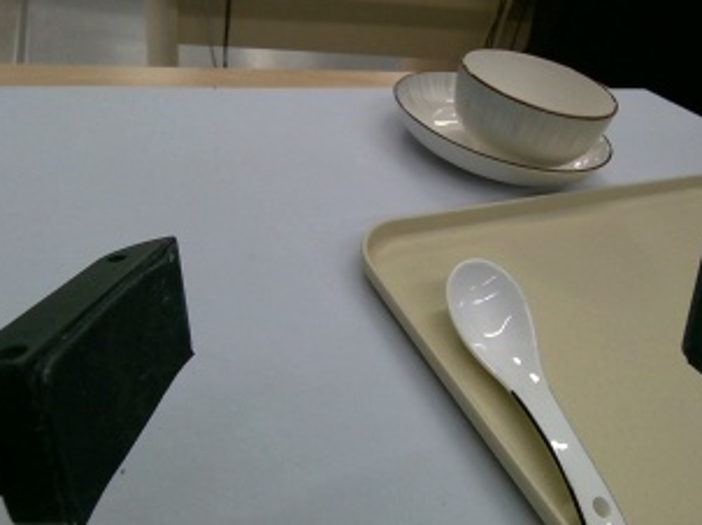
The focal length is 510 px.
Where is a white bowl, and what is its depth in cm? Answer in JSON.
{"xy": [535, 110], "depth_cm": 31.6}
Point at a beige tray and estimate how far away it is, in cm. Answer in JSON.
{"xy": [598, 249], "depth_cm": 31.8}
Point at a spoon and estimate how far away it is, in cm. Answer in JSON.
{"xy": [486, 305], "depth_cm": 23.8}
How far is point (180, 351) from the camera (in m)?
0.090
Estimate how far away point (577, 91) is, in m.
0.387
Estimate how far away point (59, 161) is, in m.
0.291
